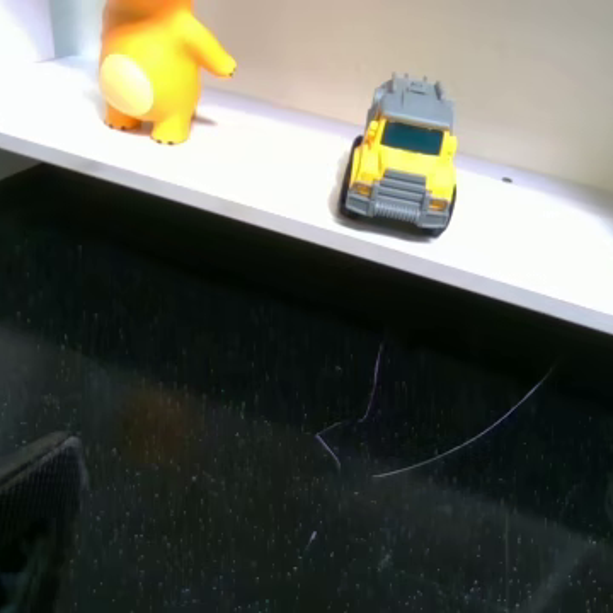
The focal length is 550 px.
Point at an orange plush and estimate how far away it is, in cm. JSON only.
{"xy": [157, 68], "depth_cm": 34.3}
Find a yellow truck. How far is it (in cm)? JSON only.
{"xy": [404, 150], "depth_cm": 29.4}
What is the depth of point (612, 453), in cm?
32.7
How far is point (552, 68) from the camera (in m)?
0.40
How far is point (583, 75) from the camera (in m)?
0.40
